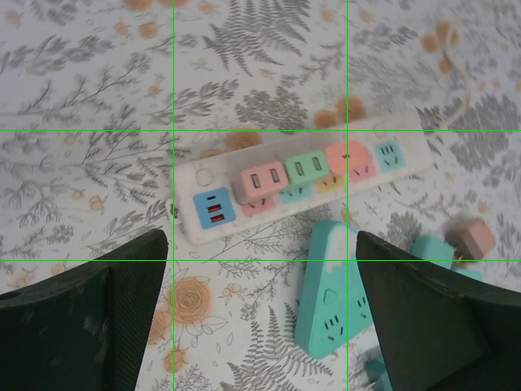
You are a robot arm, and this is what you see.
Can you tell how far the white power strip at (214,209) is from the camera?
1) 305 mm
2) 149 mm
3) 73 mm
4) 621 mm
1
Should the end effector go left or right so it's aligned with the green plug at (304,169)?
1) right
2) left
1
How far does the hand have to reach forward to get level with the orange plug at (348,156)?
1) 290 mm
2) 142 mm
2
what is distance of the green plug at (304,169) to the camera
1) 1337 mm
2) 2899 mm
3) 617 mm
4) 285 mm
4
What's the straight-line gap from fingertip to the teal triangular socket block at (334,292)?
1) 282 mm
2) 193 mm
2
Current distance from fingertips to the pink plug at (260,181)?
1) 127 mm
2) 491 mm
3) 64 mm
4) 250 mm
1
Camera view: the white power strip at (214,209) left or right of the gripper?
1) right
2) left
2
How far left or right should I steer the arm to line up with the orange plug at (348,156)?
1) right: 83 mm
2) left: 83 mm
1
